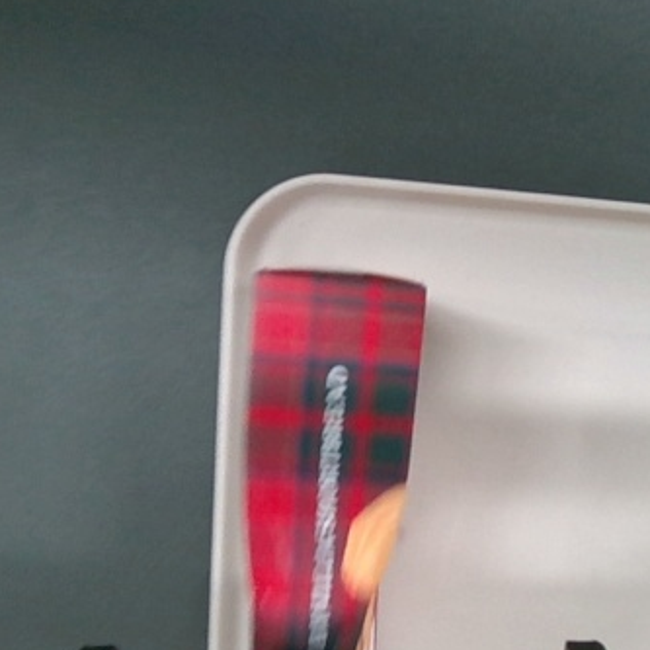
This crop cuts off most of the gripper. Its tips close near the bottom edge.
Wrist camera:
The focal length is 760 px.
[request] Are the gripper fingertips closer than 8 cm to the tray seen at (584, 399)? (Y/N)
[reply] N
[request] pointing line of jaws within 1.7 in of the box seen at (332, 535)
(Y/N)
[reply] Y
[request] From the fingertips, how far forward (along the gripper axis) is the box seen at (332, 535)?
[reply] 2.4 cm
